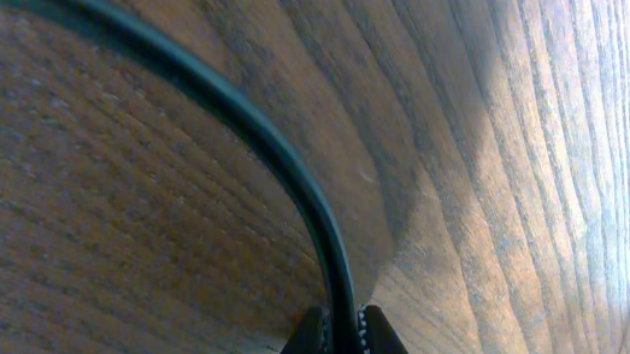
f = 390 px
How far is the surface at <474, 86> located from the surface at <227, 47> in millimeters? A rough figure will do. About 63 mm
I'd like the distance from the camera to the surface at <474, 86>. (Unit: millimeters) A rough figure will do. About 98 mm
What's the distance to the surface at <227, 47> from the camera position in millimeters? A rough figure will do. About 67 mm
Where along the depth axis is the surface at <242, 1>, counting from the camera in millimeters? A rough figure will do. About 66 mm
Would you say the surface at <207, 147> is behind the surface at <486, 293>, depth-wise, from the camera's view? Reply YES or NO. NO
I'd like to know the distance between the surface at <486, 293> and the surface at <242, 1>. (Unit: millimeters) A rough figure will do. About 123 mm
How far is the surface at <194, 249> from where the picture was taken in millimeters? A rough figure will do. About 76 mm
